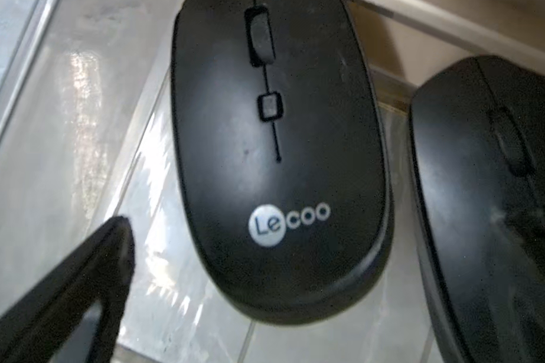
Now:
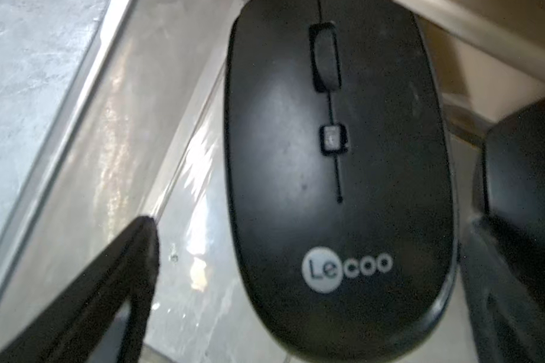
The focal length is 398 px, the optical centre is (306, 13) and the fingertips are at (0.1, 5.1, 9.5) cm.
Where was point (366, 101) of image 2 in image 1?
[298, 70]
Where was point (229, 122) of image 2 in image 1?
[176, 105]
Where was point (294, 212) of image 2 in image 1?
[239, 176]
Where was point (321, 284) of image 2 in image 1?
[266, 238]
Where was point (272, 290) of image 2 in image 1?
[223, 252]
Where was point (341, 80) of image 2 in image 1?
[275, 54]
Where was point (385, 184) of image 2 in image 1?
[319, 141]
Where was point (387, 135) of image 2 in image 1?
[319, 97]
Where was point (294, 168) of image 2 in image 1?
[236, 136]
